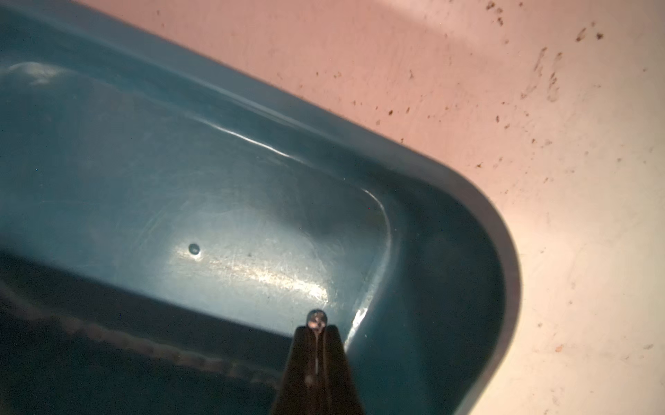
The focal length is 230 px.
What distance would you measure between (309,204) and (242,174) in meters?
0.037

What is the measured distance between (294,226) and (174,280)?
3.03 inches

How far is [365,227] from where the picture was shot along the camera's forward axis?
13.0 cm

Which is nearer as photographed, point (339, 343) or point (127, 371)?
point (339, 343)

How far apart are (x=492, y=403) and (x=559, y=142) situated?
174 millimetres

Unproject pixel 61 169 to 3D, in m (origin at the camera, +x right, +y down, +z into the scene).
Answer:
(-0.132, -0.018, 0.117)

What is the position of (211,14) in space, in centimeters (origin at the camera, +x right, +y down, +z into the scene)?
(-5.0, -8.0, 10.3)

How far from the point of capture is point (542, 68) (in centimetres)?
11.5

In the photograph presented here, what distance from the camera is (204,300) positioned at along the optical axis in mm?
139

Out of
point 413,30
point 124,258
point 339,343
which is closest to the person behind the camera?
point 339,343

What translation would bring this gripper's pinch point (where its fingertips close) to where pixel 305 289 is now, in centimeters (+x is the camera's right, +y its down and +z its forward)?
(-1.2, -0.5, 4.4)

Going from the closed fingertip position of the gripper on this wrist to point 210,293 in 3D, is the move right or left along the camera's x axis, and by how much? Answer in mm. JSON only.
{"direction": "left", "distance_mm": 68}

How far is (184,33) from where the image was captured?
10.4 centimetres

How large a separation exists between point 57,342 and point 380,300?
7.47 inches

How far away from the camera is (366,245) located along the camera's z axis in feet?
0.436

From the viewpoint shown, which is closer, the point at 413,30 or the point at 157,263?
the point at 413,30

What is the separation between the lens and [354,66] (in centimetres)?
11.1

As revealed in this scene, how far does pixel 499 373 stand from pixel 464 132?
16.0 cm

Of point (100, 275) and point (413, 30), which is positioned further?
point (100, 275)

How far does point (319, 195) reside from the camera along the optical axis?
0.407 ft

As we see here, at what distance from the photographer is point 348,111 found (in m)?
0.115

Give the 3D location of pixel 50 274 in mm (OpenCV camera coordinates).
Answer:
(-156, 36, 132)

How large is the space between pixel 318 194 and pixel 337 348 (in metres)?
0.068

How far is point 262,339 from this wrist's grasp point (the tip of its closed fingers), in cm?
7.2

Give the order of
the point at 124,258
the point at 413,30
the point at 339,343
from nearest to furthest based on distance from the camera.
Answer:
the point at 339,343
the point at 413,30
the point at 124,258

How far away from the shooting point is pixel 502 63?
4.47 inches

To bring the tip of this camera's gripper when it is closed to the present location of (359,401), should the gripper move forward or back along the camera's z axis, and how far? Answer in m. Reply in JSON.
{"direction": "back", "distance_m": 0.033}
